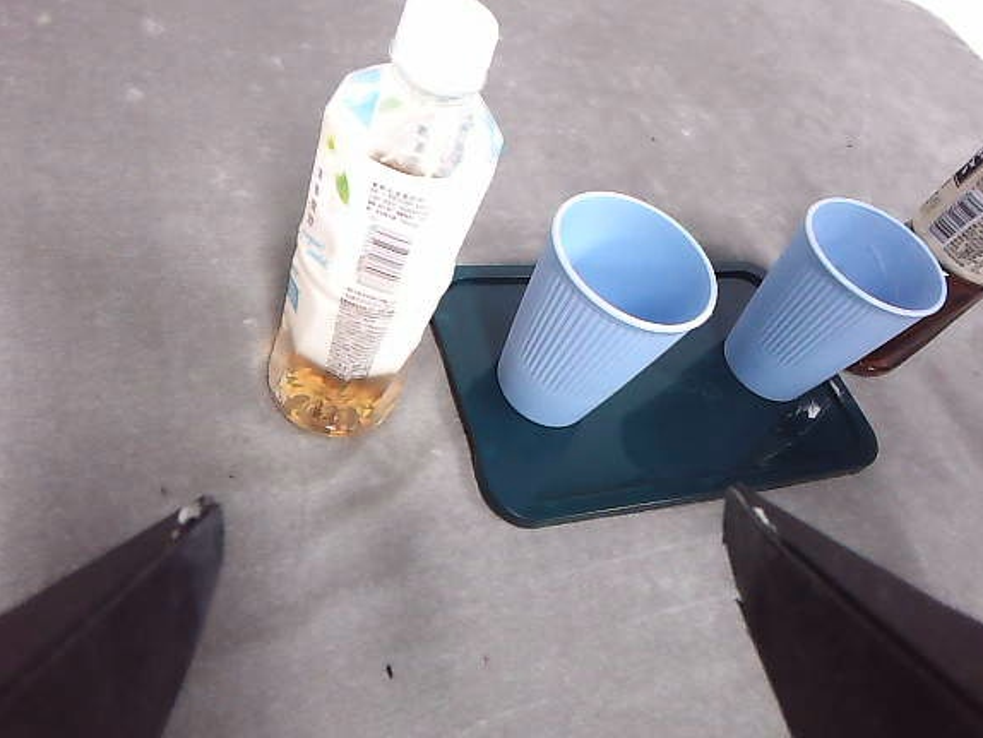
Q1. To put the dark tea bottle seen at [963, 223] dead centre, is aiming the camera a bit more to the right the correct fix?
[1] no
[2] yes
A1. 2

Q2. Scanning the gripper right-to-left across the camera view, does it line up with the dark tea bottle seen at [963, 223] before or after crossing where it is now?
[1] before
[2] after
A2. 1

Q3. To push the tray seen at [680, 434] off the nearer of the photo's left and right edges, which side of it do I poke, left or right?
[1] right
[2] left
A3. 2

